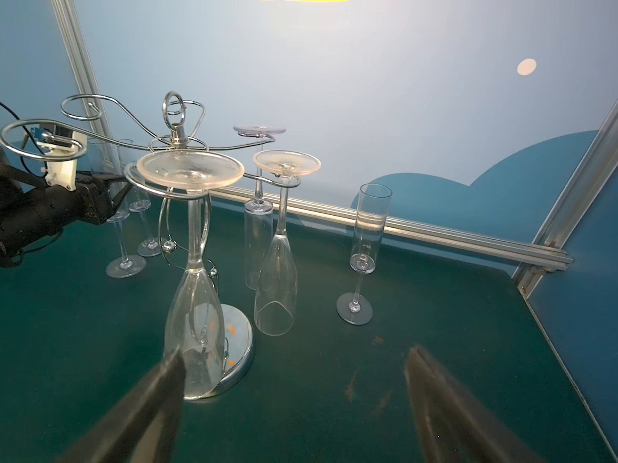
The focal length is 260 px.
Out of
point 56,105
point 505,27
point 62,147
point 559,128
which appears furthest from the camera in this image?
point 56,105

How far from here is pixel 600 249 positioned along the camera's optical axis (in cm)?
49.3

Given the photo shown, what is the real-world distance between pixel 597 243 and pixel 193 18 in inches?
35.42

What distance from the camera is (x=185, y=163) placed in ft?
0.586

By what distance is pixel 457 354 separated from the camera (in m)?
0.477

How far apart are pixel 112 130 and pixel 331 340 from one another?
0.856 meters

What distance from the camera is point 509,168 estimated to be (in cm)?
55.5

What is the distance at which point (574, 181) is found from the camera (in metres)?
0.530

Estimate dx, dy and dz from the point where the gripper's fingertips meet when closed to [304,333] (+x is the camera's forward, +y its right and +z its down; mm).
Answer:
(380, -3, 124)

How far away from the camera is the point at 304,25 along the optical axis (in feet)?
1.648

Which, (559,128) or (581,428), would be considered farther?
(559,128)

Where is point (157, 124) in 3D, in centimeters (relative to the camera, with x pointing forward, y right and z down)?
(70.7, -44.3, -29.3)

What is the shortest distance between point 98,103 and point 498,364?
1.123 m

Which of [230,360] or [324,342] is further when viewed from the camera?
[324,342]

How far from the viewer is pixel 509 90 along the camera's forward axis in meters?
0.488

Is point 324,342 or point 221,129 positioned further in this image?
point 221,129

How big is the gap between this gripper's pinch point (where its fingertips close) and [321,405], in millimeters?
348

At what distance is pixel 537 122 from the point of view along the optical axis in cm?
50.4

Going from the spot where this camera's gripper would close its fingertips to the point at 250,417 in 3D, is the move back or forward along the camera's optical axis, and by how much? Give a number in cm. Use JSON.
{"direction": "forward", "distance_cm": 27.1}

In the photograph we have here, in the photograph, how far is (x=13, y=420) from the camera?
0.333 metres

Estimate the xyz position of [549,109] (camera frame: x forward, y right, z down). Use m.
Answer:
(0.490, 0.432, -0.208)

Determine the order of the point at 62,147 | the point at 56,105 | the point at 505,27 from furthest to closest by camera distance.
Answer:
the point at 56,105, the point at 505,27, the point at 62,147

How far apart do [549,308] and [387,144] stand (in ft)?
1.466

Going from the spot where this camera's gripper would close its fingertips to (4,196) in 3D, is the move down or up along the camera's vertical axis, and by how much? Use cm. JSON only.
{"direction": "up", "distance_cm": 8.1}

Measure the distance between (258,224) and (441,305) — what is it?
41.1cm

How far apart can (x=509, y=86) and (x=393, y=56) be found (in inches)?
8.30

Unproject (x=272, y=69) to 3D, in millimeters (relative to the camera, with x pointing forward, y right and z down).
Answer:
(560, -83, -342)
